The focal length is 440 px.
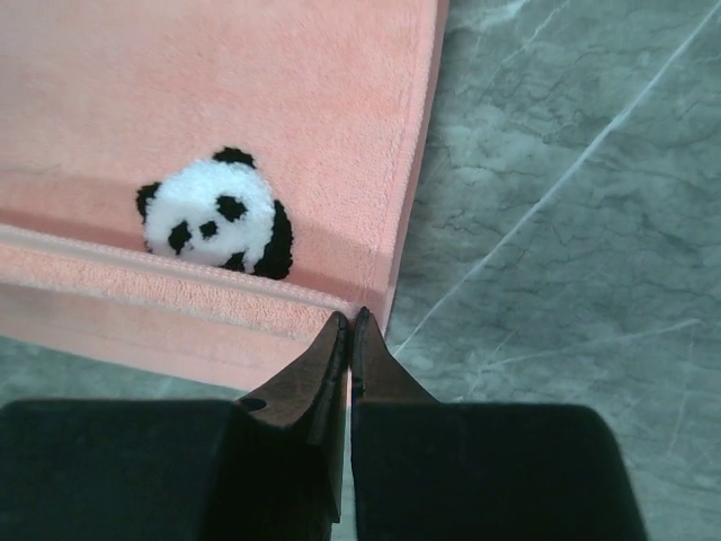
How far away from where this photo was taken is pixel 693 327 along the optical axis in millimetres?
187

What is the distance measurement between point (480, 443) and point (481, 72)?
17.1 cm

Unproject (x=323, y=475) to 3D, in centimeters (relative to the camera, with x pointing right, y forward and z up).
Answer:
(-0.6, 6.2, -2.9)

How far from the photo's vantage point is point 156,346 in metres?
0.208

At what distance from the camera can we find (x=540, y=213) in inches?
7.27

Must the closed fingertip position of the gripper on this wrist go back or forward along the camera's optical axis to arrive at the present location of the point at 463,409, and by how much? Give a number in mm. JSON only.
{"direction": "back", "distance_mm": 116}

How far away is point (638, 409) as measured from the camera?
0.660 feet

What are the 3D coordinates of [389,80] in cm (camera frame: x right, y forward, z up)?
(0.7, 15.9, 6.7)

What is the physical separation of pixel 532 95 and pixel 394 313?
10.9 cm

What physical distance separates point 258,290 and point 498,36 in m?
0.131

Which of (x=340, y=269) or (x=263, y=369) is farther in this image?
(x=263, y=369)

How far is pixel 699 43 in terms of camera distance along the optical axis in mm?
160

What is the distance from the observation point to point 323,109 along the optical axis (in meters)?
0.165

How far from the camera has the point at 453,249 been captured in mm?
194

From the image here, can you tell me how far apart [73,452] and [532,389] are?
0.672 ft

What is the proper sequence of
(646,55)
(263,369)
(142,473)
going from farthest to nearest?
(263,369) > (646,55) > (142,473)

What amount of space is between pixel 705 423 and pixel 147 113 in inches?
10.81

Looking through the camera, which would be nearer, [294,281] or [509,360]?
[294,281]

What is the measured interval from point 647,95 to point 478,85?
0.063 m

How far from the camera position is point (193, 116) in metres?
0.172

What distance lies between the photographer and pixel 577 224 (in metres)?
0.183

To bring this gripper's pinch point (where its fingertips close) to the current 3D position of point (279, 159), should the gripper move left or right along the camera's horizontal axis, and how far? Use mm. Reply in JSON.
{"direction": "left", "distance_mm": 29}

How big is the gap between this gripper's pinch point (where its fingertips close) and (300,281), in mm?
37

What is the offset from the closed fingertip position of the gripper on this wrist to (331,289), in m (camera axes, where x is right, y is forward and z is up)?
(-0.009, 0.024, 0.010)

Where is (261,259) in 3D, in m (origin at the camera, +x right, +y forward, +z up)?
(-0.042, 0.174, 0.003)

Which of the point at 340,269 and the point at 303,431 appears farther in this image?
the point at 340,269

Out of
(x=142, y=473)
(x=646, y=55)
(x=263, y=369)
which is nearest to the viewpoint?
(x=142, y=473)
